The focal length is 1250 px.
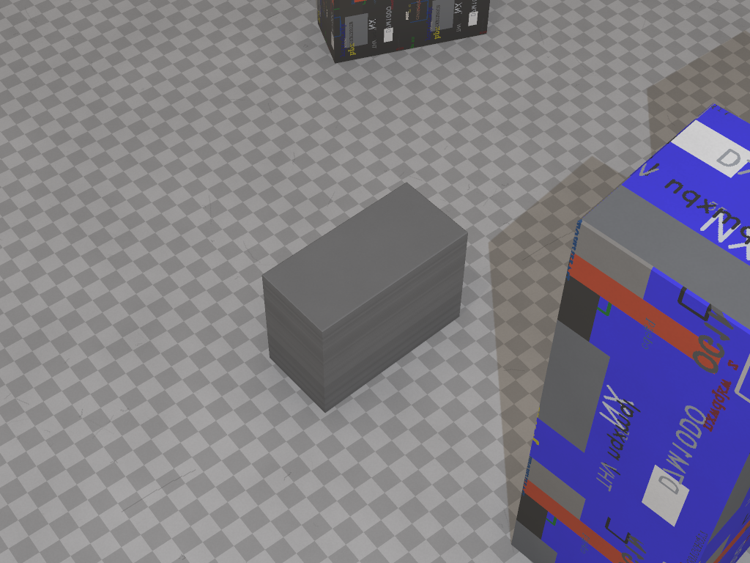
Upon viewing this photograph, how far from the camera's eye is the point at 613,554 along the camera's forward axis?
46.8 centimetres

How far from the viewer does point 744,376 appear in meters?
0.354

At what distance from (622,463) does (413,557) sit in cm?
12.9

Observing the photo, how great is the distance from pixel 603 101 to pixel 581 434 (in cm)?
31.0

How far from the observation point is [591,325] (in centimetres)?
39.3

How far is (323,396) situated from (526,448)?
9.3cm

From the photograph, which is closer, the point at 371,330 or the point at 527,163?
the point at 371,330

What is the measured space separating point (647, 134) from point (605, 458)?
0.968ft

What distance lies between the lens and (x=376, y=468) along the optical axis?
0.549 m

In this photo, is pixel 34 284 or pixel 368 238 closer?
pixel 368 238

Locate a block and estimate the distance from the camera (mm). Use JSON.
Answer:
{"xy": [364, 295], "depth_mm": 531}

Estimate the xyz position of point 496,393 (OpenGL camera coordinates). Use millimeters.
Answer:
(56, -51, -575)

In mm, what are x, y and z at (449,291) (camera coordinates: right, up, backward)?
(34, -5, -577)

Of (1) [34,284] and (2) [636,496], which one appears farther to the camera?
(1) [34,284]

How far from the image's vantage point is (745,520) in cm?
46.2

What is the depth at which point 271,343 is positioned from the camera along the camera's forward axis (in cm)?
57.3

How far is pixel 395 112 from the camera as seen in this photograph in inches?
27.20

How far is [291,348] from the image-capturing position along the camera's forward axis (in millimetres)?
557
